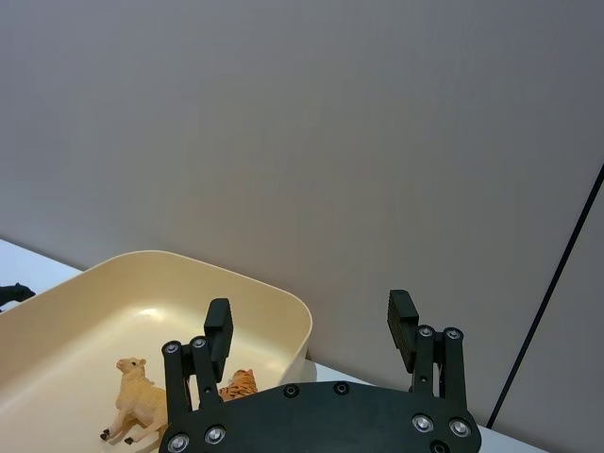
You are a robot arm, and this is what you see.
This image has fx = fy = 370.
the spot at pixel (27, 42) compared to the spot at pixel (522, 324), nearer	The spot at pixel (522, 324)
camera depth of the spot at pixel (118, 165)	41.3 cm
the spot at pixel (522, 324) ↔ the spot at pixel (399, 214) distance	13.0 cm
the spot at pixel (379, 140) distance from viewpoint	28.1 cm
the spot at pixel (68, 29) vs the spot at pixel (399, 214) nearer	The spot at pixel (399, 214)
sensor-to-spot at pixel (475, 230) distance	27.9 cm
